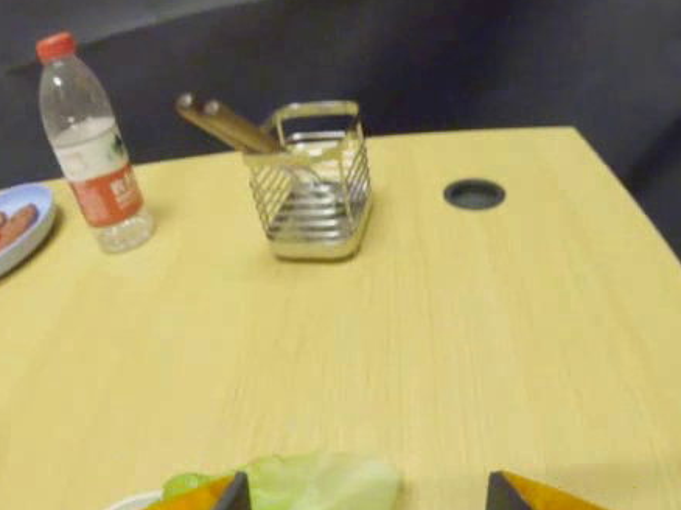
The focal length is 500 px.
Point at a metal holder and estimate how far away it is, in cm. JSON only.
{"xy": [328, 148], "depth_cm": 34.1}
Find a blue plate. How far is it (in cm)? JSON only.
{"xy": [30, 195], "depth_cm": 53.1}
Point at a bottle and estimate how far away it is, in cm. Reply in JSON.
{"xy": [80, 122], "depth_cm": 35.1}
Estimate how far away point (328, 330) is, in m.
0.326
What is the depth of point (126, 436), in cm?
26.0
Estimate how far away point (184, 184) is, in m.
0.554
